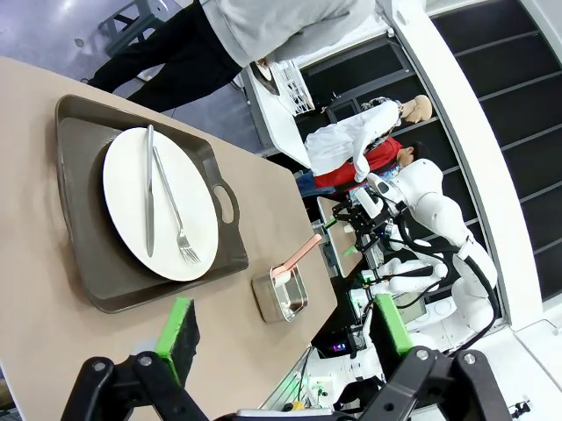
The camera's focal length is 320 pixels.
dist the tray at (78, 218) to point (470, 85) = 4.72 metres
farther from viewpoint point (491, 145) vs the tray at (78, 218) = point (491, 145)
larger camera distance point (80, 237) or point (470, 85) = point (470, 85)
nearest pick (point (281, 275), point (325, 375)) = point (281, 275)
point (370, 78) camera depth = 4.34 metres
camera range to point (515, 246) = 3.46 metres
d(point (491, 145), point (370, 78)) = 2.01 metres
